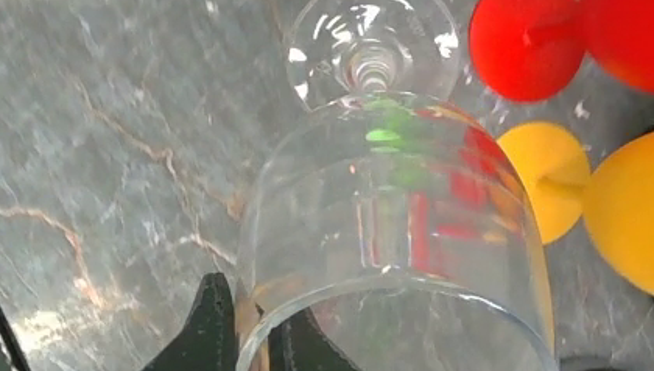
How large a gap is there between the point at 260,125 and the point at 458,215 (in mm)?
245

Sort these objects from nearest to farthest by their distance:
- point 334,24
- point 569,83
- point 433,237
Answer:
point 433,237
point 334,24
point 569,83

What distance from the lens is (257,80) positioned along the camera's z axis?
362mm

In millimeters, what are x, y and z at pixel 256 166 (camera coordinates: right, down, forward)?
(-39, -10, 367)

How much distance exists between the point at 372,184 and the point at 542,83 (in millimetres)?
298

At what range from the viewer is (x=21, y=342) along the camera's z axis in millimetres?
341

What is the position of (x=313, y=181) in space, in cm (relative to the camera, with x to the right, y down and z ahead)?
(-0.3, -0.1, 14.1)

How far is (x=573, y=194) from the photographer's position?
38.7 cm

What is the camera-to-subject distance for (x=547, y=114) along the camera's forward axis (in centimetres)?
41.2

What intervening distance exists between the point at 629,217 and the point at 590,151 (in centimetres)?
15.1

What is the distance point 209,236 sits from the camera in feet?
1.19

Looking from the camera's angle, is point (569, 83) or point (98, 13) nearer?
point (98, 13)

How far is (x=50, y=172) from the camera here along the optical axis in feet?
1.10

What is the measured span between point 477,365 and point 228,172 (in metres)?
0.24

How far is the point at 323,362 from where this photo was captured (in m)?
0.09

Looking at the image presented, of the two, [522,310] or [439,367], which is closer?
[522,310]

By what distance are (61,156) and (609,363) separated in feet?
1.17

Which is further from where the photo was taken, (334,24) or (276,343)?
(334,24)

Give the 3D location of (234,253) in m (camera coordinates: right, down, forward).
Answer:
(-0.052, 0.038, 0.369)

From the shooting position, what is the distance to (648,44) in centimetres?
26.5

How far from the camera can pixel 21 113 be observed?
0.33 metres

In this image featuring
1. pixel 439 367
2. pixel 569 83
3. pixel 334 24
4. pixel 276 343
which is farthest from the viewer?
pixel 569 83
